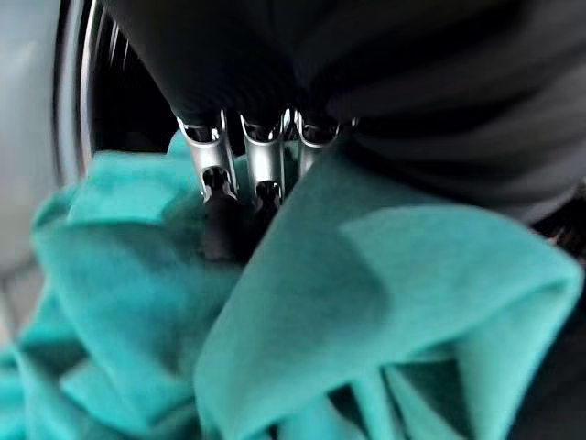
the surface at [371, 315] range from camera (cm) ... 6.0
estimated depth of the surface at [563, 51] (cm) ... 4.3
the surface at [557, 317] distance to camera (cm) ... 4.8
